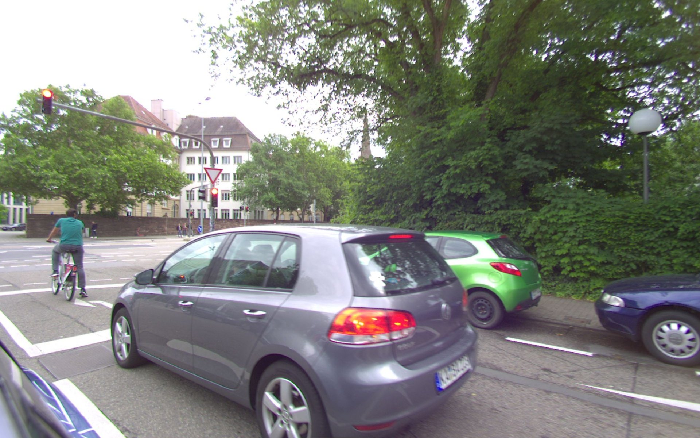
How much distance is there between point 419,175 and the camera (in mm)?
9817

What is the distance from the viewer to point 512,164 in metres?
9.45

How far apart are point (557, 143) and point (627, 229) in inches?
100

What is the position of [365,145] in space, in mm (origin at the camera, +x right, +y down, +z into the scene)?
(854, -2834, 14580)

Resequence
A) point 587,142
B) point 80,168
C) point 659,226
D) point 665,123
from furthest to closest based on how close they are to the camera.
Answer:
point 80,168
point 587,142
point 665,123
point 659,226

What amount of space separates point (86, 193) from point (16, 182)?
7537mm

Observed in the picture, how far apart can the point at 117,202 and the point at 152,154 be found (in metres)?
8.18

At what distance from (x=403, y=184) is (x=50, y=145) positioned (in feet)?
155

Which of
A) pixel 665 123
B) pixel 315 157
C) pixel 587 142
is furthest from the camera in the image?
pixel 315 157

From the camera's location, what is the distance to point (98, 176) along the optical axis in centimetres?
3495

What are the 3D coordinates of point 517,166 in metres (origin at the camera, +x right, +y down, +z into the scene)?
(4.39, -1.28, 9.27)

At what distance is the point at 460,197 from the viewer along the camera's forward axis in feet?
32.2

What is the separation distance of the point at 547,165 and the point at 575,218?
1408 mm

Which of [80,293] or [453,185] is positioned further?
[453,185]

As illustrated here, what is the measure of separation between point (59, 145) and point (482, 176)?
44573 mm

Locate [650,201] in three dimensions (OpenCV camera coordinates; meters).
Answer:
(6.19, -0.32, 7.35)

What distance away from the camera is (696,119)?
1023cm

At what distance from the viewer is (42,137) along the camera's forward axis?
38.2 meters

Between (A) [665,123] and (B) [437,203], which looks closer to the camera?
(A) [665,123]

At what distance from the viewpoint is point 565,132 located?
28.2 ft

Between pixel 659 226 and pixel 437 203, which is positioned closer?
pixel 659 226

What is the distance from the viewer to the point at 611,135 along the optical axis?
9.61 m

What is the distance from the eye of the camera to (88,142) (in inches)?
1521
